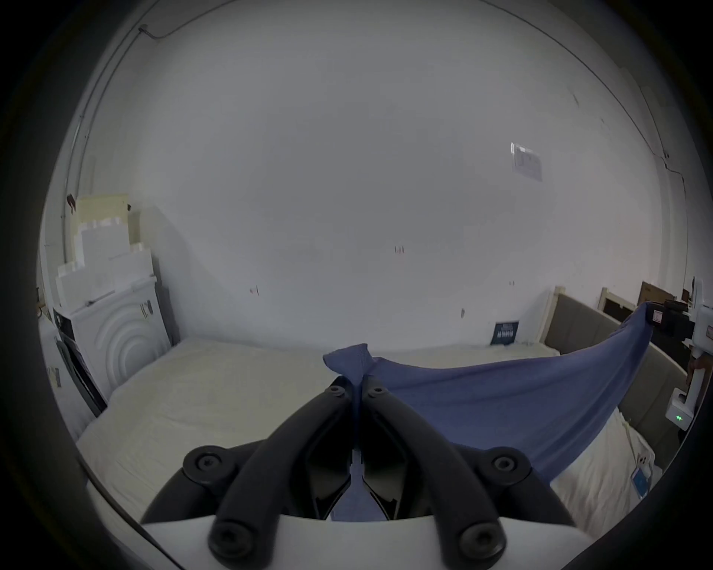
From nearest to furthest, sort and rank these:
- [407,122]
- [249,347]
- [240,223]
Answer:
[407,122]
[240,223]
[249,347]

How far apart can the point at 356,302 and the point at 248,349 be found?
21.86 inches

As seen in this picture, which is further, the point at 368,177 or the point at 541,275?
the point at 541,275

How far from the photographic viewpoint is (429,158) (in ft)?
2.408

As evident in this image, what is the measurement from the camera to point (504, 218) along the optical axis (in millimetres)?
794

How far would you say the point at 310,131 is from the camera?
70.6cm

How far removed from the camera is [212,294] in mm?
914

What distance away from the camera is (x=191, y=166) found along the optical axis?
0.728 meters

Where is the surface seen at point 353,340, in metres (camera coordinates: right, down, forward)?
(-0.018, 0.256, 0.961)

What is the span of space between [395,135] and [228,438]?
1.201 metres

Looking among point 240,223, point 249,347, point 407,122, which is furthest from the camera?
point 249,347

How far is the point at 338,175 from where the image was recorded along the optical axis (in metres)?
0.765

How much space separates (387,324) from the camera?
36.91 inches

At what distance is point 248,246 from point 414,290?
0.759 metres

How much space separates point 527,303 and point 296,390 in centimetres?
120.1

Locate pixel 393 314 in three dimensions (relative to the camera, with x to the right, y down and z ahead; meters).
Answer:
(0.163, 0.129, 0.925)

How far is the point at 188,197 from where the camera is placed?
77.5 cm

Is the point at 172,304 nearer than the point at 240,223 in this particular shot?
No

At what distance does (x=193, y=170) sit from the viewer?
73.5 cm

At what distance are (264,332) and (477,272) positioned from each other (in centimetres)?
105.6

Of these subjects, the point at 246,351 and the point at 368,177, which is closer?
the point at 368,177

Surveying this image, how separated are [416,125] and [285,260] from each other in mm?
805

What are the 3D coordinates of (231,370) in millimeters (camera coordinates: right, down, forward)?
(-500, 339, 698)
